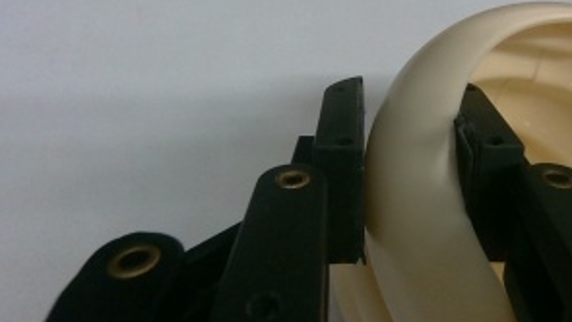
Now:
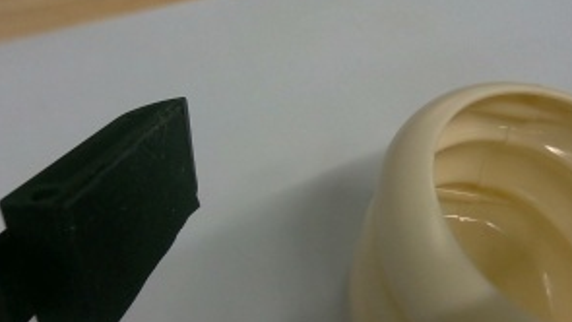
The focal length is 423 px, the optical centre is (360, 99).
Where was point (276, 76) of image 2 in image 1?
out of view
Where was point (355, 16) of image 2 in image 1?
out of view
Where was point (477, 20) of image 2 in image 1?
out of view
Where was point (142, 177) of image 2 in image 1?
on the gripper
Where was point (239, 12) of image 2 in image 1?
out of view
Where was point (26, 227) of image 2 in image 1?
on the gripper
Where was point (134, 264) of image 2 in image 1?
on the gripper
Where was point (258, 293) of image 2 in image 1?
out of view
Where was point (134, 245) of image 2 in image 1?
on the gripper
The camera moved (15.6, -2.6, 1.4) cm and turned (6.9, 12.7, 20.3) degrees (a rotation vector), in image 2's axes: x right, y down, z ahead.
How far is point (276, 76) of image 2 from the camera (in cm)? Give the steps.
Same point in image 1: out of view, so can't triangulate
Depth ≈ 26.8 cm
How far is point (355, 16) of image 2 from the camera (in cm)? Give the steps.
Same point in image 1: out of view, so can't triangulate
Depth ≈ 32.0 cm
